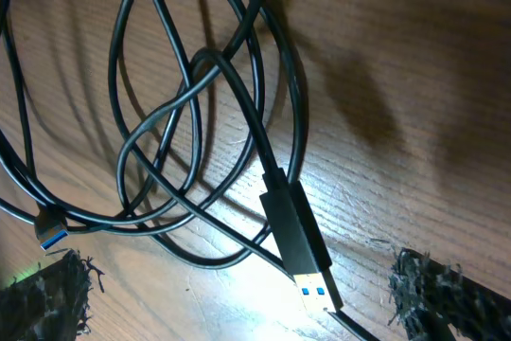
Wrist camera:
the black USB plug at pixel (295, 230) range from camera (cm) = 9.7
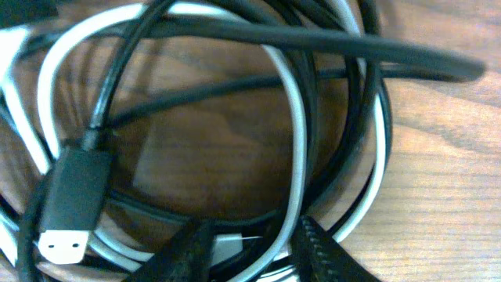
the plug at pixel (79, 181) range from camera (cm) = 7.1
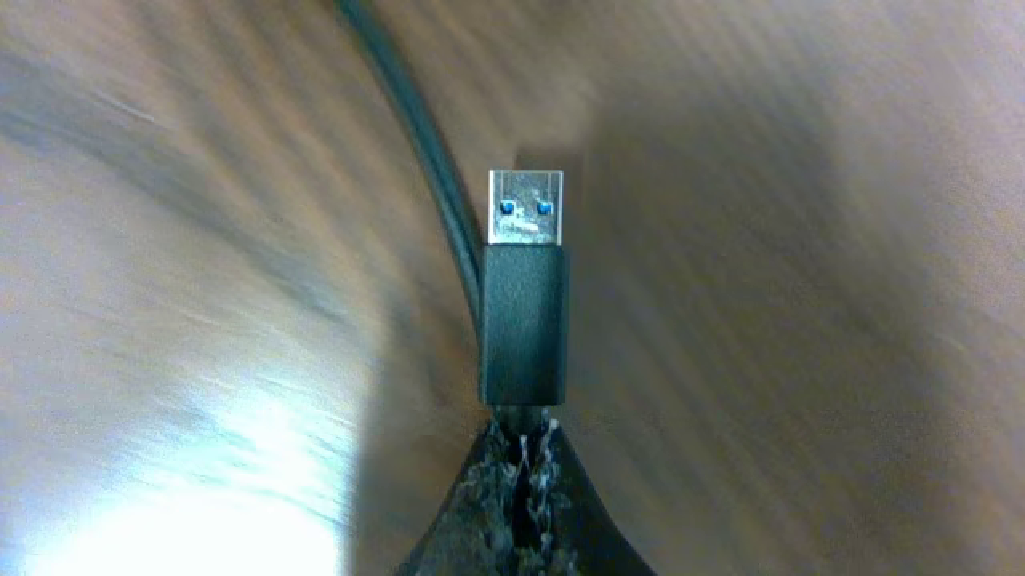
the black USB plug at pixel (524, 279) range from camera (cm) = 8.8
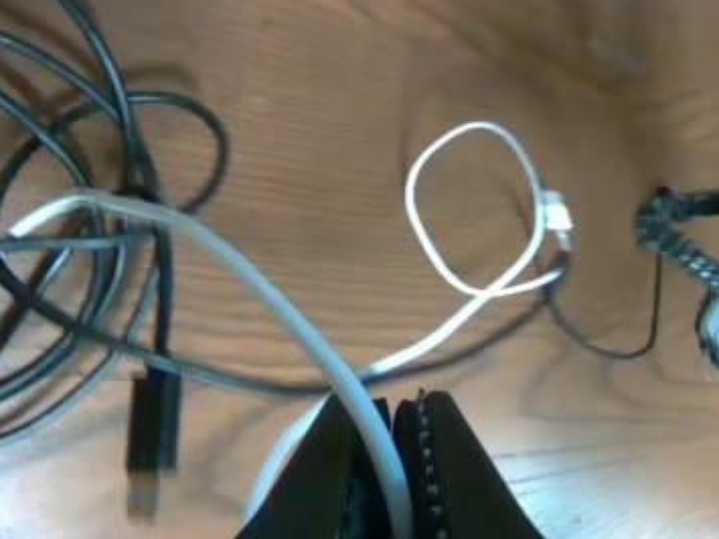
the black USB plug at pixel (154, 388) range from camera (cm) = 27.4
